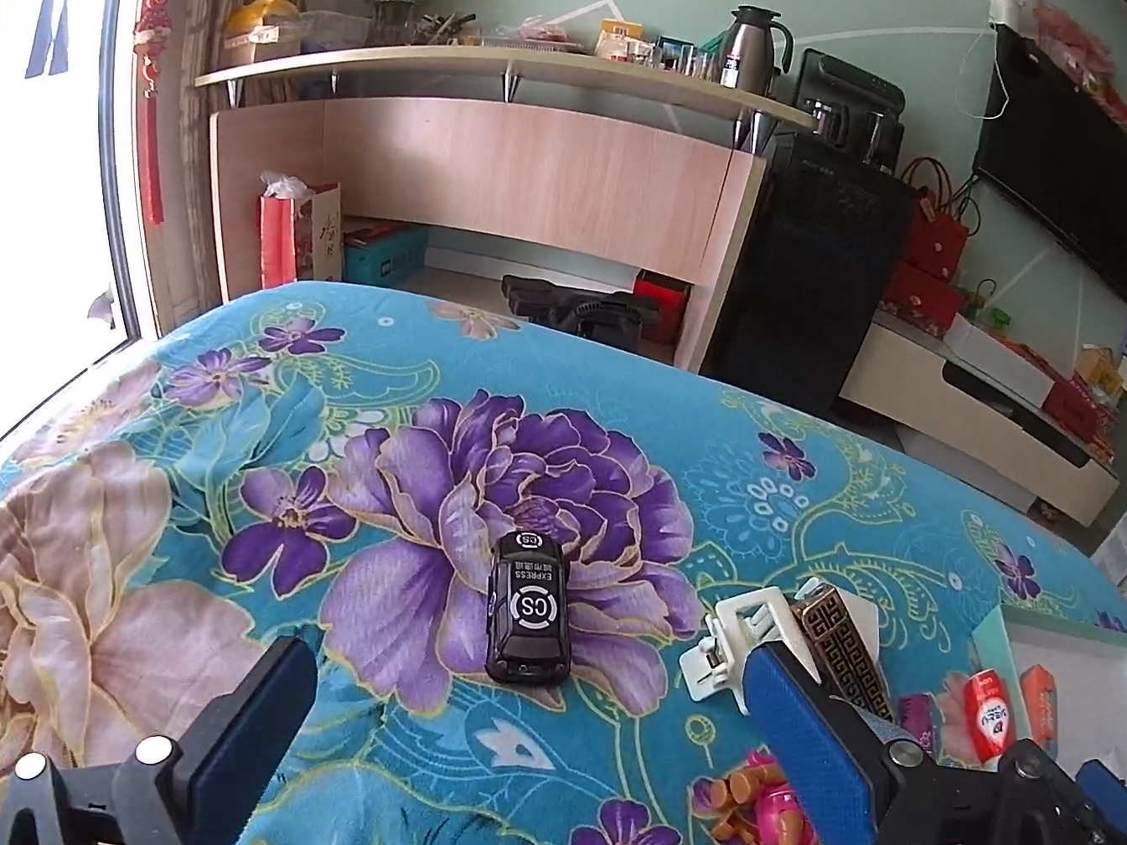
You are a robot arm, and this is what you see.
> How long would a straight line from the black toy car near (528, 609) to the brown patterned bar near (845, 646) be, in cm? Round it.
About 14 centimeters
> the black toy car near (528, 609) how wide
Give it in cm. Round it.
About 3 centimeters
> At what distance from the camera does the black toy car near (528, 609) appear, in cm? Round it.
About 19 centimeters
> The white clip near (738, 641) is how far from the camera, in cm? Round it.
About 19 centimeters
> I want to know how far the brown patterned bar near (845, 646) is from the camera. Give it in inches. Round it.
About 7 inches
